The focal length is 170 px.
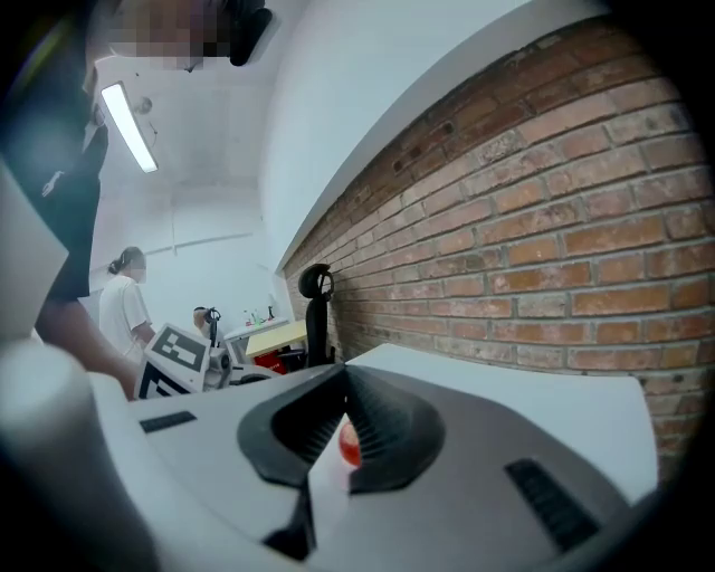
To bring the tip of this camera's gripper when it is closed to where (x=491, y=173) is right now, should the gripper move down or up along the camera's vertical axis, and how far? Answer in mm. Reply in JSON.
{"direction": "up", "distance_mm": 292}

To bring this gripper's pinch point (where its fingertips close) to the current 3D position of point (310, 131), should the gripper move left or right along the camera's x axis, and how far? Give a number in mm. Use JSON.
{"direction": "left", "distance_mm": 194}

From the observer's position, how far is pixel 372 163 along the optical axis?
0.534m

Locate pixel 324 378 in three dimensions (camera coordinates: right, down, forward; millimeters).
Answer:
(-17, 55, 91)

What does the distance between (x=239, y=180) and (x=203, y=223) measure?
2.938ft

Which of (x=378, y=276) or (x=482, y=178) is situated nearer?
(x=482, y=178)

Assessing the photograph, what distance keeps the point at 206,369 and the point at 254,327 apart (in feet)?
6.007

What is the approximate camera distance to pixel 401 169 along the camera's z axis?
1.472 ft

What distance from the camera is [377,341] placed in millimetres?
736

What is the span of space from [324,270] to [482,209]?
657 mm

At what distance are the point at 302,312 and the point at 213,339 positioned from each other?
3.446ft

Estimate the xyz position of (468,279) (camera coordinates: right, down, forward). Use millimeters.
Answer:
(280, -12, 370)

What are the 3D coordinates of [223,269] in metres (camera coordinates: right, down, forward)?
(-1.718, -0.198, 1.903)

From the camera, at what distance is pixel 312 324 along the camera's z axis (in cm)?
69.0

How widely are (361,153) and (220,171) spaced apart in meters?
2.671

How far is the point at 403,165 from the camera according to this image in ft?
1.441

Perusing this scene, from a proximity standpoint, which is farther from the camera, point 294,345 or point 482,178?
point 294,345

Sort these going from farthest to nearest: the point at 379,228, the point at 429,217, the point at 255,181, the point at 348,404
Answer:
the point at 255,181
the point at 379,228
the point at 429,217
the point at 348,404

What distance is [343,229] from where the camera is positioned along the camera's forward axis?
2.578 ft

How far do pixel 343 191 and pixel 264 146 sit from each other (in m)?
1.840

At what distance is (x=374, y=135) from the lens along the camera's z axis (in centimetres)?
36.6

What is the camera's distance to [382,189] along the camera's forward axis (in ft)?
1.750

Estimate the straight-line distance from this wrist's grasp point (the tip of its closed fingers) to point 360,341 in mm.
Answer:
790

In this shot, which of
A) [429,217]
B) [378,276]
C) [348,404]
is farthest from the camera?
[378,276]

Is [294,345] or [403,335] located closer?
[403,335]

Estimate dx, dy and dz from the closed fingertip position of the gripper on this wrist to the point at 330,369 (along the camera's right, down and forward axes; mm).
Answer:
(-8, 0, -8)

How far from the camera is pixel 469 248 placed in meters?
0.353
